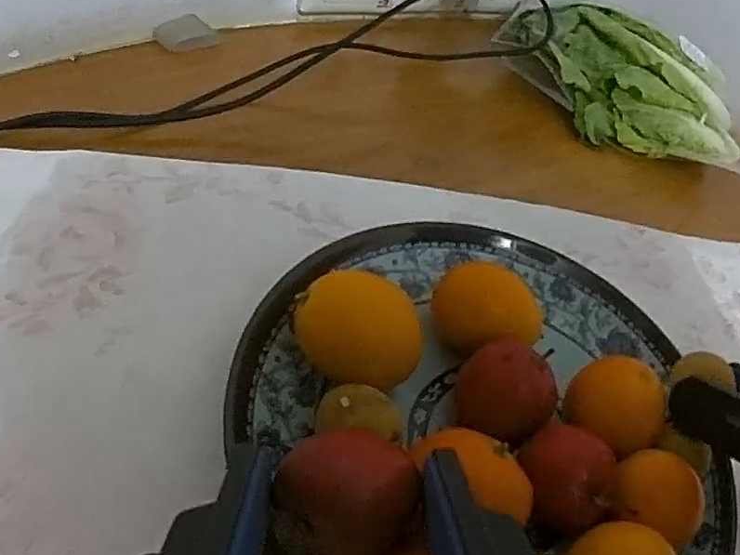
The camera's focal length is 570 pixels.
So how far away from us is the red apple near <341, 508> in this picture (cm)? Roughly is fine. roughly 11 cm
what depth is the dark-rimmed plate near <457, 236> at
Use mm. roughly 216 mm
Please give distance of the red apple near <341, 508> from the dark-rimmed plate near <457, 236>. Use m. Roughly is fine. roughly 0.14 m
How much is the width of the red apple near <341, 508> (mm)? roughly 26 mm
